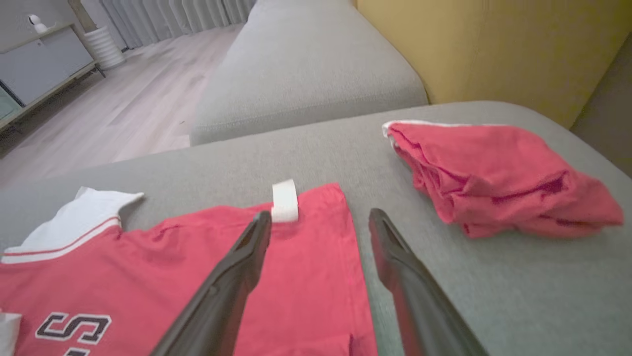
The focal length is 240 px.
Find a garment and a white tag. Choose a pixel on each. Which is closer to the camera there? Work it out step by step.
Garment: pixel (499, 183), depth ≈ 17.9 cm
White tag: pixel (284, 213), depth ≈ 23.1 cm
Comparison: 17.9 < 23.1
Closer to the camera: garment
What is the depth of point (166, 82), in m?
1.851
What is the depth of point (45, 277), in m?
0.228
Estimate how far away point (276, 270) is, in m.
0.200
